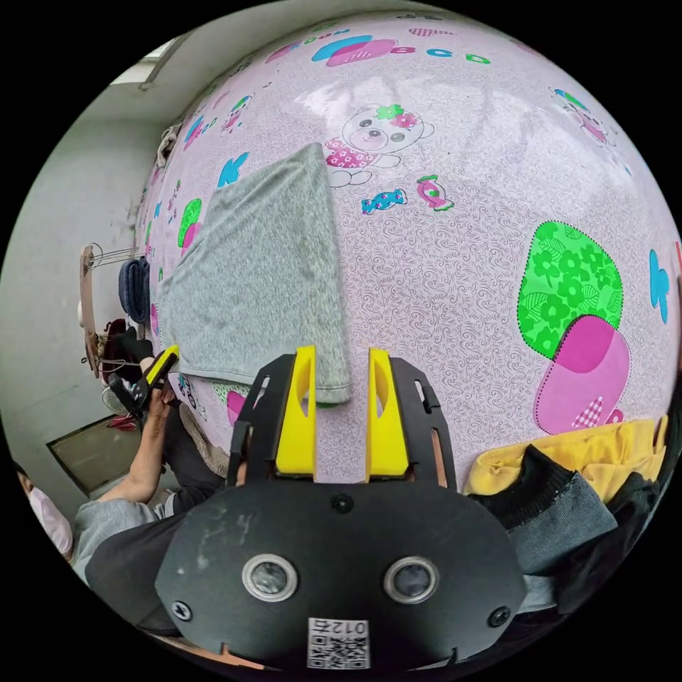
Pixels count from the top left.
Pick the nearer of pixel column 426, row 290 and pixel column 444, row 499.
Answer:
Pixel column 444, row 499.
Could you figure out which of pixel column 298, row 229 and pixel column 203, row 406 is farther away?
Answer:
Pixel column 203, row 406.
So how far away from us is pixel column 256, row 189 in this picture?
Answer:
Roughly 288 millimetres.
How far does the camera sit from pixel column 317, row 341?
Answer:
Roughly 289 millimetres.
